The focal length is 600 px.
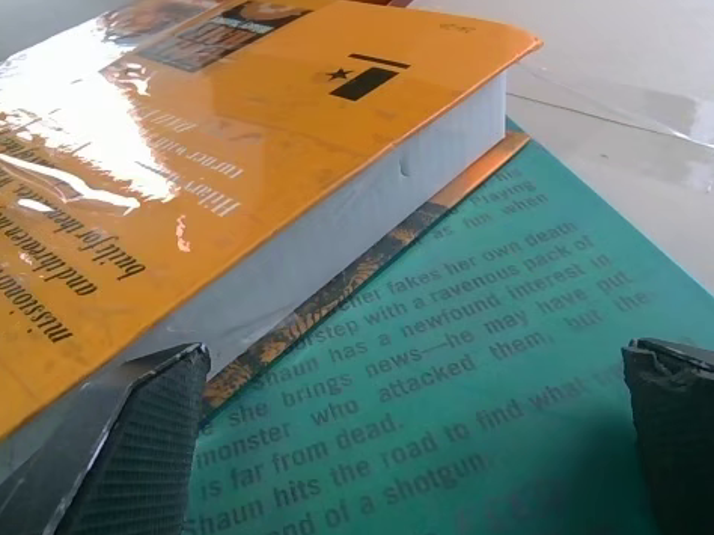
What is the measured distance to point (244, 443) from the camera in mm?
110

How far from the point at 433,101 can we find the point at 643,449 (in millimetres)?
89

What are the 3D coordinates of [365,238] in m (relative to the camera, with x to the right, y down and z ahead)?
(0.002, -0.007, 0.139)

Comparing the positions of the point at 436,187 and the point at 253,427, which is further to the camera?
the point at 436,187

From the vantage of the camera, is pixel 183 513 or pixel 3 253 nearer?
pixel 183 513

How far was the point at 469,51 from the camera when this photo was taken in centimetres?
15.7

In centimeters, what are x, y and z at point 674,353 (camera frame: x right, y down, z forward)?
(4.6, 1.2, 8.5)

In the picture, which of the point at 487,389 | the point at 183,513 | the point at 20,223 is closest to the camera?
the point at 183,513

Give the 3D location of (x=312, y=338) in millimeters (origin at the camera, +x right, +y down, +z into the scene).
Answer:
(-10, 15, 128)

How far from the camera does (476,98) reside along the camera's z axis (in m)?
0.15

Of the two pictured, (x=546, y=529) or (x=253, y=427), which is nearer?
(x=546, y=529)

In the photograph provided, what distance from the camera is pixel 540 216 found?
0.481ft

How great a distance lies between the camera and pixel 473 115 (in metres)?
0.15

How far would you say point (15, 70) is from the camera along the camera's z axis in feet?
0.73

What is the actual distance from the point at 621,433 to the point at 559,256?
0.154ft

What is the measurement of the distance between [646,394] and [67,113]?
0.580ft

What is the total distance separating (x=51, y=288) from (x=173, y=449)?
0.174ft

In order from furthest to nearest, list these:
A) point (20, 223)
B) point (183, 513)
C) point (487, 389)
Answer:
point (20, 223), point (487, 389), point (183, 513)

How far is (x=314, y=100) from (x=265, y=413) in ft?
0.27

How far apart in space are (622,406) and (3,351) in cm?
11.0

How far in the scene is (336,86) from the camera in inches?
6.19

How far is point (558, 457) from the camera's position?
97mm

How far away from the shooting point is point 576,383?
0.11 m
